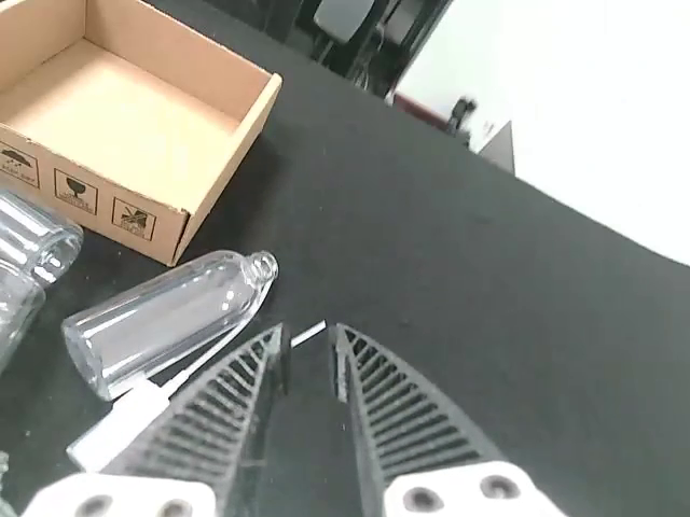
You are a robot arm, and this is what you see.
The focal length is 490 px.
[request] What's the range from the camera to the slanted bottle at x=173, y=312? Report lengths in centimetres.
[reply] 23.7 cm.
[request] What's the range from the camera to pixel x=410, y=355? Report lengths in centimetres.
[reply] 31.7 cm.
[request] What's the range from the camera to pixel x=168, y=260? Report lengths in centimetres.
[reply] 27.8 cm.
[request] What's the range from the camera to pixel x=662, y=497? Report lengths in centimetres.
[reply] 33.9 cm.
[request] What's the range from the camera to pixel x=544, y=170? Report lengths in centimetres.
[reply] 109.7 cm.
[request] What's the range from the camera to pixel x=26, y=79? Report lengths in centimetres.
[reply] 31.8 cm.
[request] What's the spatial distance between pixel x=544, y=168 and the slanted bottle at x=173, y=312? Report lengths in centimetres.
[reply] 104.3 cm.
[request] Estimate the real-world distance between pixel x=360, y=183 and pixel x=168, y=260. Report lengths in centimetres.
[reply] 17.1 cm.
